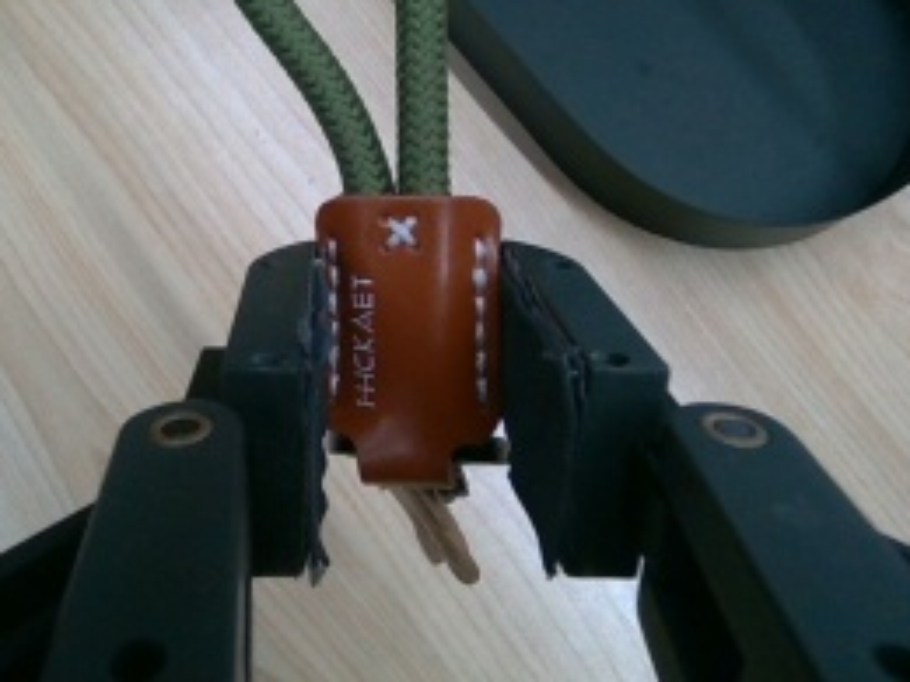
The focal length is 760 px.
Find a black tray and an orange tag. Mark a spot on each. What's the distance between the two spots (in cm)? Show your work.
Black tray: at (719, 26), depth ≈ 28.2 cm
Orange tag: at (411, 250), depth ≈ 9.0 cm
Gap across the image ≈ 15.8 cm
Depth gap = 28.2 - 9.0 = 19.2 cm
Distance = sqrt(gap across the image^2 + depth gap^2) = sqrt(15.8^2 + 19.2^2) = 24.9 cm
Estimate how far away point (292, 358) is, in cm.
7.5
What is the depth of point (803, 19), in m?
0.283
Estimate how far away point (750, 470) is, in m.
0.064
